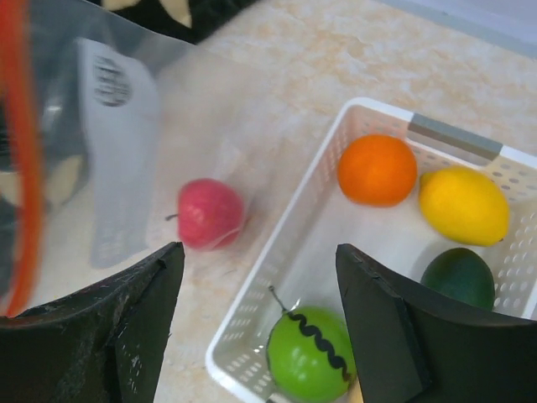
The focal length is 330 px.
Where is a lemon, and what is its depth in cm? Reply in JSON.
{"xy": [463, 205], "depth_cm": 29.4}
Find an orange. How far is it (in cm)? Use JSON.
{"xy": [377, 168], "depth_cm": 30.9}
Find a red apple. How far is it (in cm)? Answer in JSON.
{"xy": [211, 207], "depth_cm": 34.2}
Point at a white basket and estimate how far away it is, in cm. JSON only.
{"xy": [320, 220], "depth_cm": 38.1}
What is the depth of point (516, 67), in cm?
38.8
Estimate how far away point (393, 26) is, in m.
0.438
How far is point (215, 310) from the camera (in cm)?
37.9
